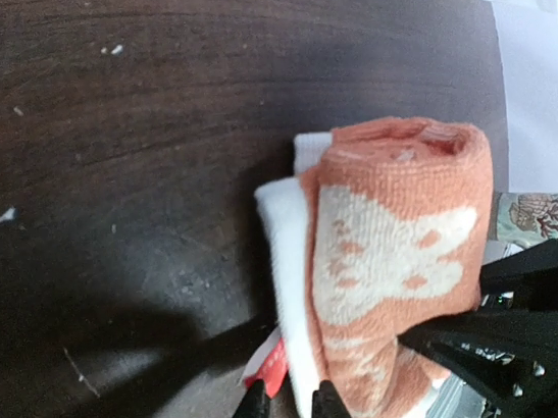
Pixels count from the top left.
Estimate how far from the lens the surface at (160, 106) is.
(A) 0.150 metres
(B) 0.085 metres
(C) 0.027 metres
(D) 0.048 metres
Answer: (B) 0.085 metres
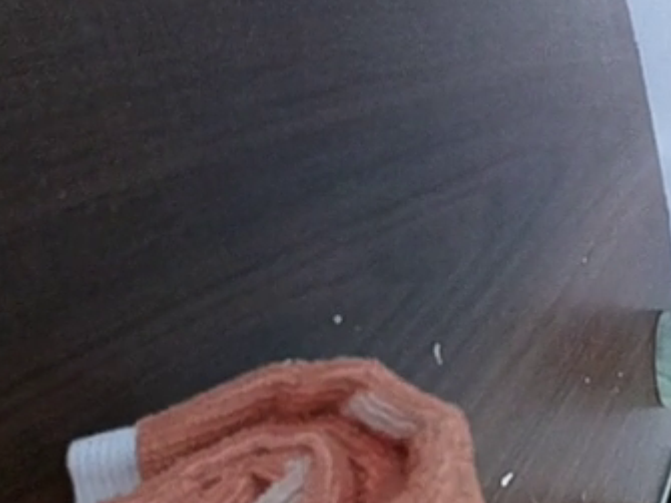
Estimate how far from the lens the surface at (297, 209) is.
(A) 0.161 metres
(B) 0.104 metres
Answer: (A) 0.161 metres
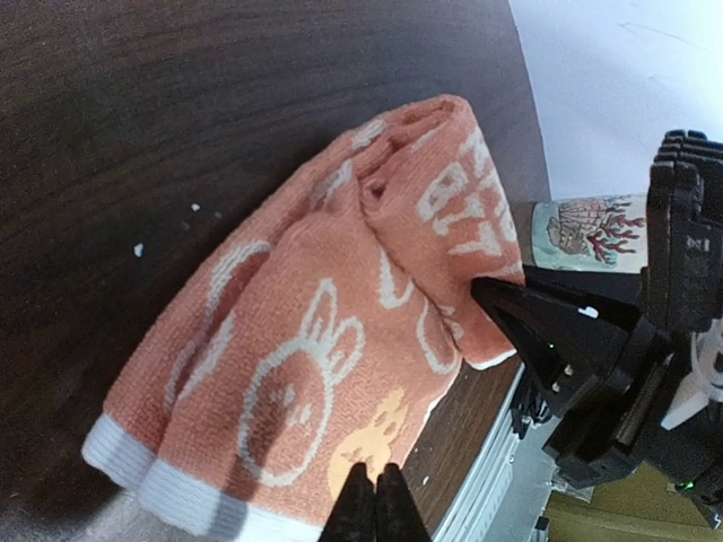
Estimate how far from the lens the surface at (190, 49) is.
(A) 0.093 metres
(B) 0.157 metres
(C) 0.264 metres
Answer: (A) 0.093 metres
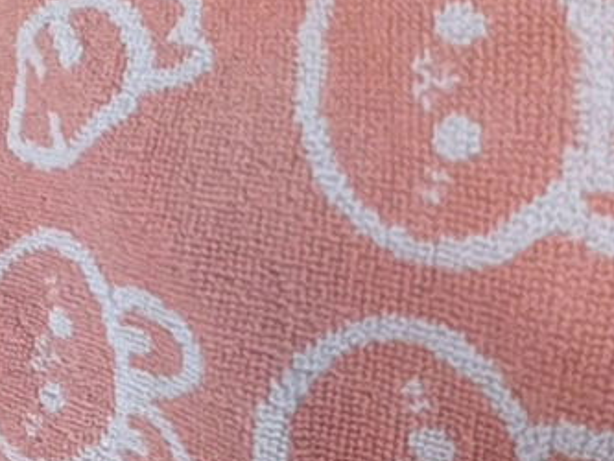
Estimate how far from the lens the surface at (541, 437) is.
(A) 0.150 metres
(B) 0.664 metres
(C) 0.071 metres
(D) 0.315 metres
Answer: (C) 0.071 metres
